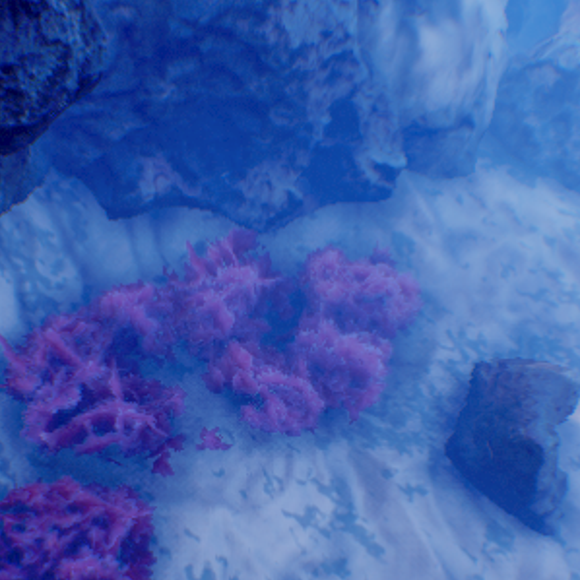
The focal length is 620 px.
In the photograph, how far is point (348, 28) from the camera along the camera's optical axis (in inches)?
337

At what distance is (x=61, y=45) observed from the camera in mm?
3688

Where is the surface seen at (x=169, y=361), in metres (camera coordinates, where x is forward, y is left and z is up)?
(7.55, 1.50, -0.92)

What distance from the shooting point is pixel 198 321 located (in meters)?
7.84

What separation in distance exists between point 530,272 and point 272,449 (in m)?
5.58

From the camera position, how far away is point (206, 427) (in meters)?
7.15

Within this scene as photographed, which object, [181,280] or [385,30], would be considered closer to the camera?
[181,280]

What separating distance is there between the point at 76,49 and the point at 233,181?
557 cm

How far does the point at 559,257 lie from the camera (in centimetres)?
1084

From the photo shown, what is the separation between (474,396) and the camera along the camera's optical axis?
8.03m

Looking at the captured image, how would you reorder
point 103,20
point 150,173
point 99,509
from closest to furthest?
point 99,509, point 103,20, point 150,173

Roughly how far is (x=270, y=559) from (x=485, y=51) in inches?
341

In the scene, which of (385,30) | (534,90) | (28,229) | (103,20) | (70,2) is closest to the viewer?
(70,2)

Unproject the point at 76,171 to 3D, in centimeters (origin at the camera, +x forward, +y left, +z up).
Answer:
(812, 275, 145)

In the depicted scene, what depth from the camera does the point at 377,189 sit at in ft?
33.2

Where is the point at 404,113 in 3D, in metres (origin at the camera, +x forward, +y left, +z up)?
(10.24, -1.69, 2.58)

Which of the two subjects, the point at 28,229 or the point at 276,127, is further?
the point at 276,127

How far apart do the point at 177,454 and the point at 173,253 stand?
301cm

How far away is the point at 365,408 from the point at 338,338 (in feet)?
3.57

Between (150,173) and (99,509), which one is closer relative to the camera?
(99,509)

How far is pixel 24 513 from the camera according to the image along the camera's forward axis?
511 centimetres

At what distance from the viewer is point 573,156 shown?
1226cm

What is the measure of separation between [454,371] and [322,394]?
96.8 inches
